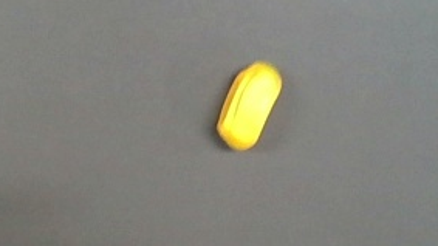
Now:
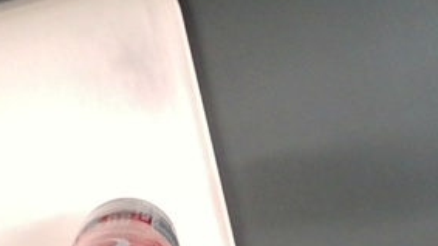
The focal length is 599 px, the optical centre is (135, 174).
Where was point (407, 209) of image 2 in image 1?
[66, 49]
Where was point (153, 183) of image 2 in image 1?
out of view
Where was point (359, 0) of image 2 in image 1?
out of view
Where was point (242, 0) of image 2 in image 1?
out of view
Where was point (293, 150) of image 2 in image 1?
out of view
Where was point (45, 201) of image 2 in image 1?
out of view
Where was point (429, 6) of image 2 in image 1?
out of view
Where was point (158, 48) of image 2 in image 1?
out of view
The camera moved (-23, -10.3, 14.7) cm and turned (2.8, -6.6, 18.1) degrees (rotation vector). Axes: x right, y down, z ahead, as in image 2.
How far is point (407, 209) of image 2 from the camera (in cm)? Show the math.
In image 1: (66, 49)
Lens distortion: small
With the camera's turn undone = (66, 49) rotated by (-2.8, 6.6, -18.1) degrees = (104, 96)
Parallax in x = 104 − 407 = -303 px
Pixels from centre = 104 − 135 = -31 px
Depth = (focal length × move right − pixels from centre × move ahead) ÷ parallax = (599 × (-23) − (-31) × 14.7) ÷ (-303) = (-13777 − (-455.7)) ÷ (-303) = -13321.3 ÷ (-303) = 44.0 cm
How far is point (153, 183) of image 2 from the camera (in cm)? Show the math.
In image 1: out of view, so can't triangulate
Depth by eye ≈ 44.1 cm
